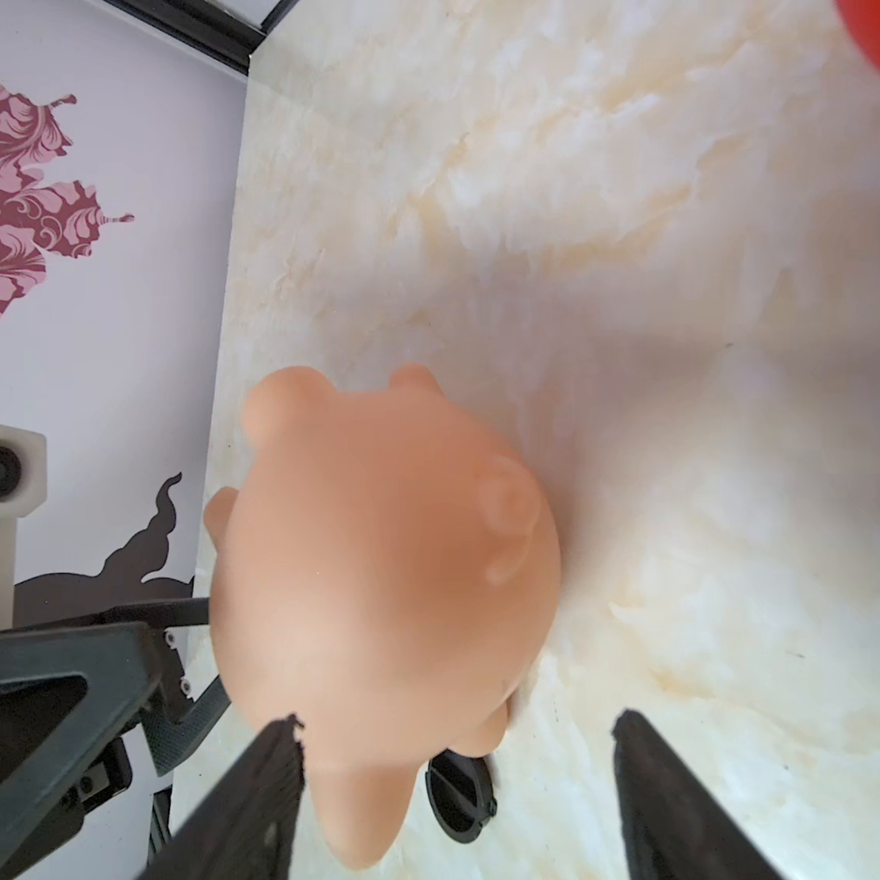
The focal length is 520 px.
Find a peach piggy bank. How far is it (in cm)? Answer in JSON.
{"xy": [387, 575], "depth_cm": 12.7}
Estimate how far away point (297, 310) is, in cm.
36.8
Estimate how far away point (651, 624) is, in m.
0.160
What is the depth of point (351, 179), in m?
0.322
